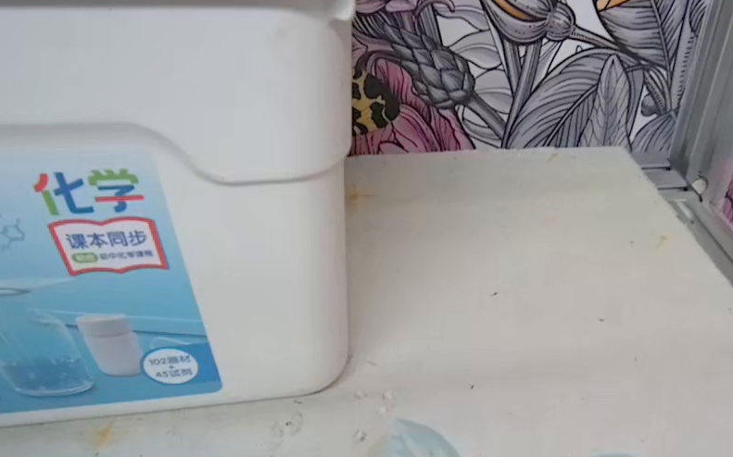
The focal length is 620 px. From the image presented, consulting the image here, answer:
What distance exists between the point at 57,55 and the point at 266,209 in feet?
0.200

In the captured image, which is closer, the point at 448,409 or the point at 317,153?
the point at 317,153

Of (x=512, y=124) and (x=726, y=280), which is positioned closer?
(x=726, y=280)

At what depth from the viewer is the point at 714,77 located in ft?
1.464

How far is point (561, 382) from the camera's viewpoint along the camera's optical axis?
10.34 inches

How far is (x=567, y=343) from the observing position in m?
0.283

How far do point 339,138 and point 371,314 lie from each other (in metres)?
0.124

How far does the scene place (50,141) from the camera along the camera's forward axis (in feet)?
0.613

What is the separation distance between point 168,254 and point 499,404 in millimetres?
138

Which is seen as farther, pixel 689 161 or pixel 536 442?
pixel 689 161

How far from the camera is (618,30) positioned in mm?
448

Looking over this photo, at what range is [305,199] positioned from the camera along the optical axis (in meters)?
0.203

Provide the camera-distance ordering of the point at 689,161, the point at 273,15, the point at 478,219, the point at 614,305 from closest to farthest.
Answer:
the point at 273,15 < the point at 614,305 < the point at 478,219 < the point at 689,161

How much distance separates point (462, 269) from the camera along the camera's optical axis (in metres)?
0.332

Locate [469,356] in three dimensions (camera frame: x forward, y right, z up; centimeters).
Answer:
(27.8, 4.8, -5.5)

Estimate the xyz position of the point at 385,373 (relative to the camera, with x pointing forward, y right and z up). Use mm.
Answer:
(271, 9, -60)

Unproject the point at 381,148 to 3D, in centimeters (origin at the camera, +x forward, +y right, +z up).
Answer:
(47.8, 1.5, 5.2)

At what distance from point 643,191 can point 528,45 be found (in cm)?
12.7

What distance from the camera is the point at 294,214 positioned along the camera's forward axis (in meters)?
0.205

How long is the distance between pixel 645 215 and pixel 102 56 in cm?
31.3

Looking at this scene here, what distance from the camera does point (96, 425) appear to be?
254 mm

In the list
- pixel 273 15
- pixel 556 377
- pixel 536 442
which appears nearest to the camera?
pixel 273 15

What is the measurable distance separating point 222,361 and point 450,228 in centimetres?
16.9
